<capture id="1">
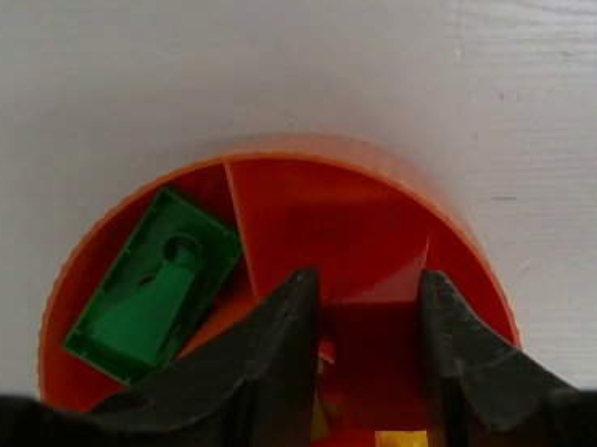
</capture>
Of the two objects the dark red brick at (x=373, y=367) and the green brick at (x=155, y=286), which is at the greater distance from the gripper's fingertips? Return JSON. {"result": "green brick"}
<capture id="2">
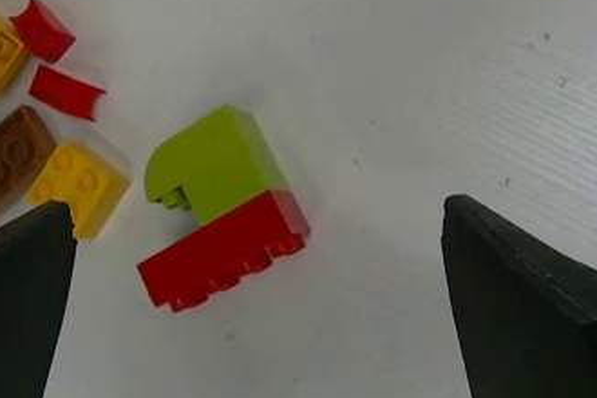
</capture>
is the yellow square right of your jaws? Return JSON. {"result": false}
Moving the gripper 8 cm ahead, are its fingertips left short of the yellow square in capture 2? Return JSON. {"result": true}
